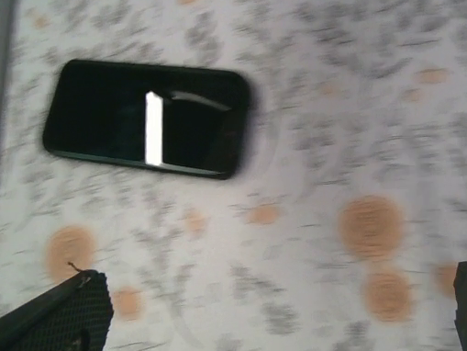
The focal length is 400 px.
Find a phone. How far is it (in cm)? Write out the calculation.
Position in the image: (154, 118)
Edge pixels: (140, 167), (154, 65)
Span in the image = √((154 - 140)² + (167 - 65)²) = 103 px
Actual span ≈ 7.4 cm
Depth = focal length · actual span / span in the image = 400 · 7.4 / 103 = 28.7 cm
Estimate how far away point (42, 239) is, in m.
0.275
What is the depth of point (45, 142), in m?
0.281
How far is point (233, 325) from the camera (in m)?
0.240
